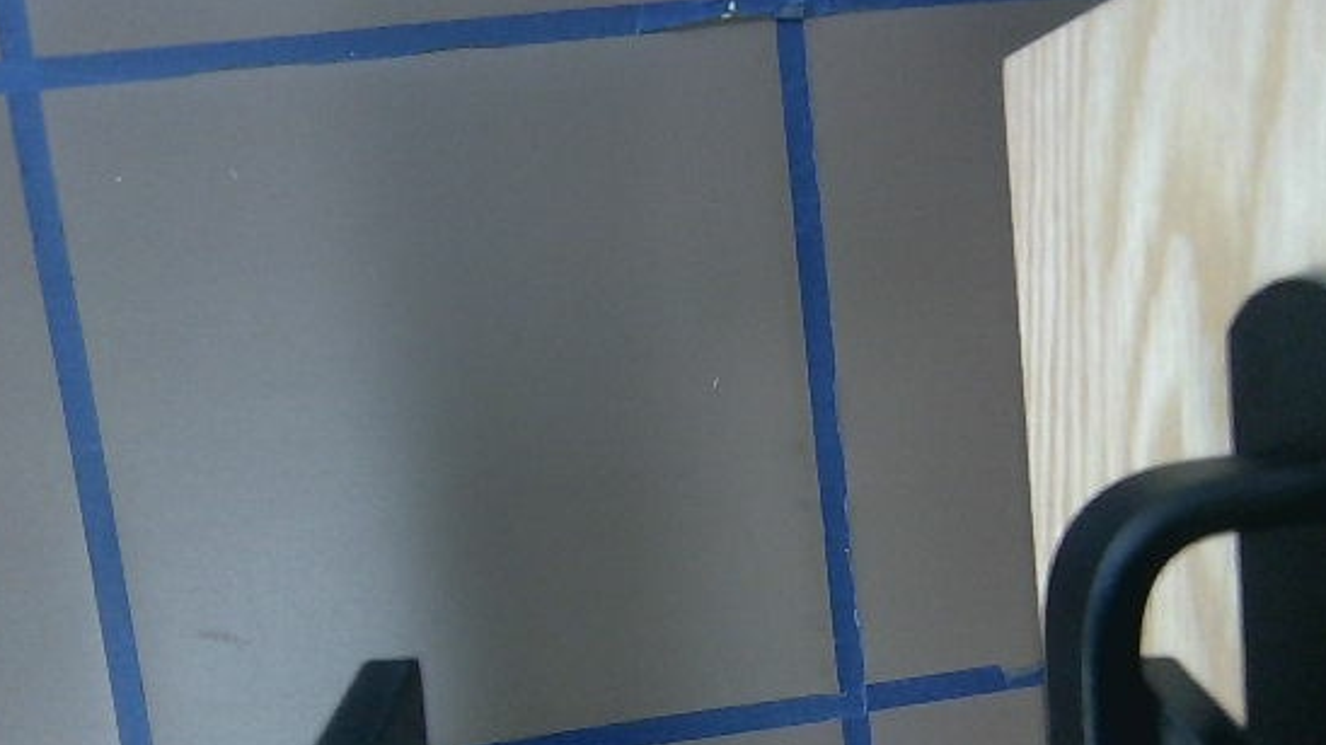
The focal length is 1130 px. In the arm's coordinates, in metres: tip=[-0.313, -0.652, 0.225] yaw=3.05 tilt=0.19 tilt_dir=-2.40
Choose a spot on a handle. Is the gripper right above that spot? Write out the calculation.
Handle: at (1099, 731)
Going straight down, the gripper lands at: (649, 481)
Error right in the image ≈ 0.040 m
Error up in the image ≈ -0.002 m
Image right, in the arm's axes = (cos(yaw), sin(yaw)) = (cos(3.05), sin(3.05)) = (-0.996, 0.091)
Image up, in the arm's axes = (-sin(yaw), cos(yaw)) = (-0.091, -0.996)
Move = error right × image right + error up × image up = 0.040 × (-0.996, 0.091) + (-0.002) × (-0.091, -0.996) = (-0.040, 0.006) m
Goal = tip + move = (-0.313, -0.652) + (-0.040, 0.006) = (-0.353, -0.646) m
Distance to move = √((-0.040)² + 0.006²) = 0.040 m
Lined up (within 0.02 m)? 0.040 ≥ 0.02, so no
